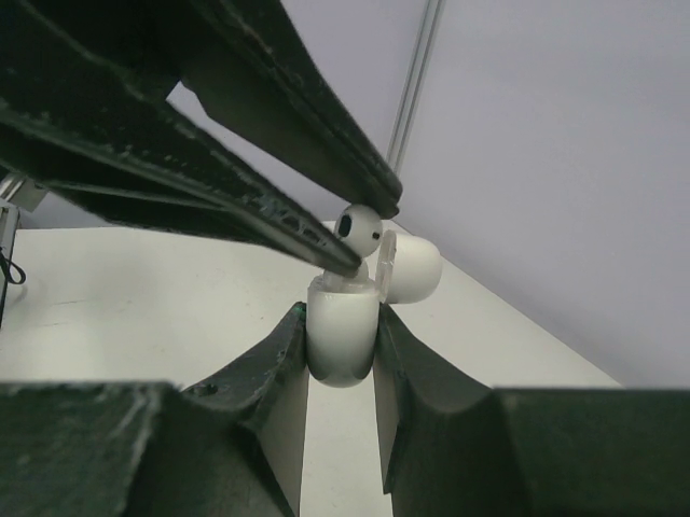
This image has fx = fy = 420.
### The point at [358, 428] is less than 20 cm from camera, true? True or false?
false

### The point at [214, 245] is less than 30 cm from camera, true? True or false?
false

### The point at [368, 234] is less than 30 cm from camera, true? True or false?
true

